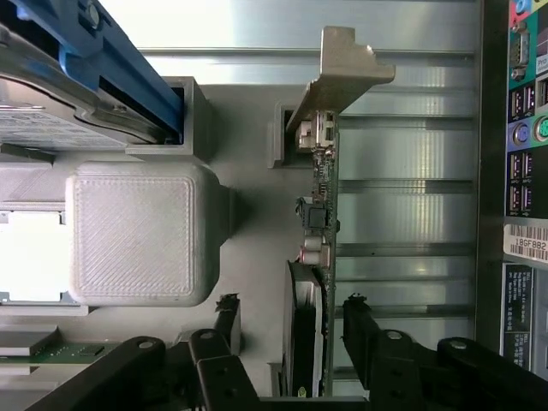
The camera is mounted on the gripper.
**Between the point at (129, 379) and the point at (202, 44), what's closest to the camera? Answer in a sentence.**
Of the two, the point at (129, 379) and the point at (202, 44), the one nearest the camera is the point at (129, 379).

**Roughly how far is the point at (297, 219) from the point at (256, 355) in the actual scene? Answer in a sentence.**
The segment joining the point at (297, 219) and the point at (256, 355) has a length of 8.8 cm.

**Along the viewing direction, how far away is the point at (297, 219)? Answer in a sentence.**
The picture puts the point at (297, 219) at a depth of 20.4 cm.

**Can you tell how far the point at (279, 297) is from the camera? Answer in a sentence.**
The depth of the point at (279, 297) is 20.6 cm.

